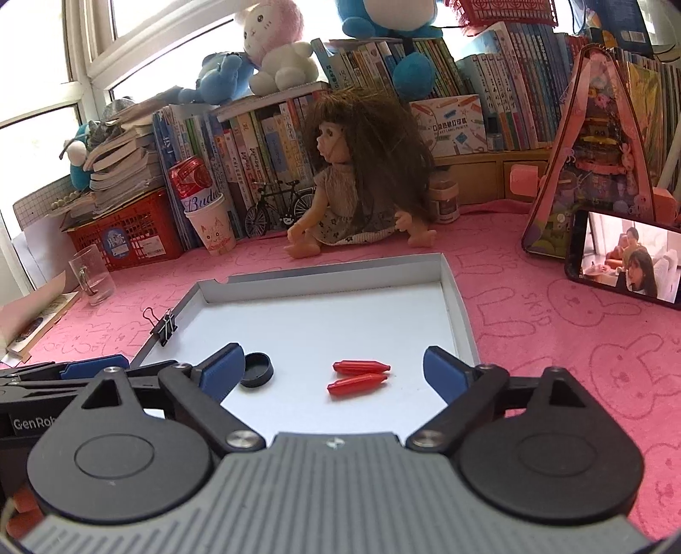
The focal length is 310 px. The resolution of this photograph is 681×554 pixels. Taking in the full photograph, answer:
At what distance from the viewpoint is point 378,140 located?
36.5 cm

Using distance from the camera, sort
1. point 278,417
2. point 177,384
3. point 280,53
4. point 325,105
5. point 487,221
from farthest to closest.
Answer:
point 280,53 > point 487,221 > point 325,105 > point 278,417 > point 177,384

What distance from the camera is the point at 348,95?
1.220 ft

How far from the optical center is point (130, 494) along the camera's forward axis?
0.034m

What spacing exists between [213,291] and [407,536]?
0.388 meters

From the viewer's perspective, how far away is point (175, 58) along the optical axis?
2.050 feet

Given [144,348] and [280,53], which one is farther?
[280,53]

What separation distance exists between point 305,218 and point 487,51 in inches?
16.80

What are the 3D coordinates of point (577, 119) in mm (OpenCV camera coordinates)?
(241, -151, 221)

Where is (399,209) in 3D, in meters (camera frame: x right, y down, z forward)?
(0.083, -0.082, 0.411)

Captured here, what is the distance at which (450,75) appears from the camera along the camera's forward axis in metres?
0.448

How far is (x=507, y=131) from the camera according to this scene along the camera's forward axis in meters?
0.432

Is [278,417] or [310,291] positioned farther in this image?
[310,291]

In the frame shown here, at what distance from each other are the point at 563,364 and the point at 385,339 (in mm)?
158

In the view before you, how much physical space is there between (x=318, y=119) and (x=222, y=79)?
0.267 metres

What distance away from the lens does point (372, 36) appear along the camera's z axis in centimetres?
44.0

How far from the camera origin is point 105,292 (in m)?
0.509

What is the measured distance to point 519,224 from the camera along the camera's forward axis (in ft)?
1.346

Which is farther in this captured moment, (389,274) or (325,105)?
(325,105)

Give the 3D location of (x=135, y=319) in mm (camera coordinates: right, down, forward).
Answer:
(-302, 72, 406)

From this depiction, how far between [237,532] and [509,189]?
21.47 inches

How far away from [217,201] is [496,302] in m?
0.455

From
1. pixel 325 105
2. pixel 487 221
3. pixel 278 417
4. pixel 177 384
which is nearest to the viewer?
pixel 177 384
